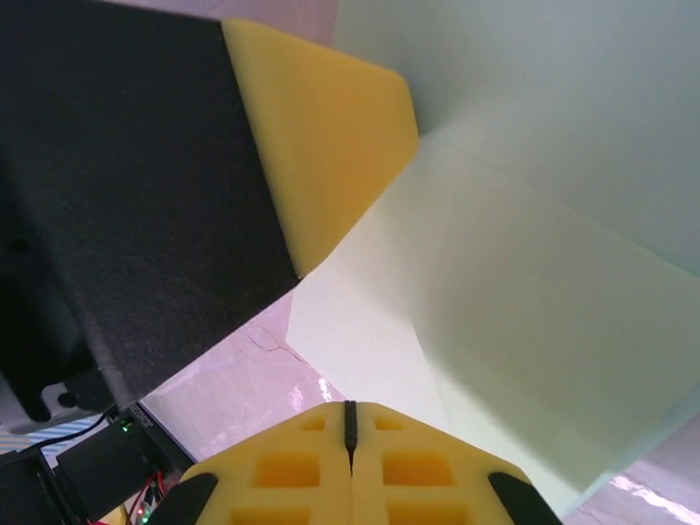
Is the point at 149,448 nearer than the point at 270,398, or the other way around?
the point at 270,398

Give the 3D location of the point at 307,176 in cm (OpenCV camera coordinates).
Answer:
(-0.5, -1.2, 6.0)

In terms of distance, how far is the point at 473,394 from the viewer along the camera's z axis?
0.106 m

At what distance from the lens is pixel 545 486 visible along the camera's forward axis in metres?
0.100

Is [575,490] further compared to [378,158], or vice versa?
[575,490]

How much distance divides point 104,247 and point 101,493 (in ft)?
1.188

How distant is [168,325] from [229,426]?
19.7 cm

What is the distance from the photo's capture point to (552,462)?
0.316 ft

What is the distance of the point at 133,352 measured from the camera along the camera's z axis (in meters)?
0.061

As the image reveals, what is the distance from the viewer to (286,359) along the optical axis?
16.4 cm

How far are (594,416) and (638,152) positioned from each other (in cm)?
5.2

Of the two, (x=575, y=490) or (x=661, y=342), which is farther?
(x=575, y=490)

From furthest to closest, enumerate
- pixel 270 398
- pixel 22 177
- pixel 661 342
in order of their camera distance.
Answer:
1. pixel 270 398
2. pixel 661 342
3. pixel 22 177

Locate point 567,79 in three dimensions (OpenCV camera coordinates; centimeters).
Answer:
(3.5, -2.9, 6.8)

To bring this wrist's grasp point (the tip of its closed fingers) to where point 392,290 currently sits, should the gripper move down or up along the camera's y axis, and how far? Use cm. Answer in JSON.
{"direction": "up", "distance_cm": 2.8}

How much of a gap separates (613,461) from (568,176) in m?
0.059

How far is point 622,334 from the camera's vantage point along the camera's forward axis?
0.076 metres

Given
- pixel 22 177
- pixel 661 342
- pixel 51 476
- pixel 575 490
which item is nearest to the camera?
pixel 22 177

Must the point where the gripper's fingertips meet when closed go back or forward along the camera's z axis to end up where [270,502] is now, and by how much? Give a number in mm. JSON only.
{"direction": "back", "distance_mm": 36}

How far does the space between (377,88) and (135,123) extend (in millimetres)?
39

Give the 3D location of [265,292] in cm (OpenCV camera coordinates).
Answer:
(-1.2, 0.4, 6.3)

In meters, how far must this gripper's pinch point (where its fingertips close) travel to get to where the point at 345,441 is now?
0.020

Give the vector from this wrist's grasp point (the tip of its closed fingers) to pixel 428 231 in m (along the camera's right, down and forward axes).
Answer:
(0.017, -0.042, 0.004)

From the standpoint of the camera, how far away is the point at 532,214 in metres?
0.080

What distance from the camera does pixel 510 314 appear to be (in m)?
0.090

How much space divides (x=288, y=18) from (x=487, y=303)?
81 millimetres

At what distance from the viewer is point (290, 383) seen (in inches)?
6.64
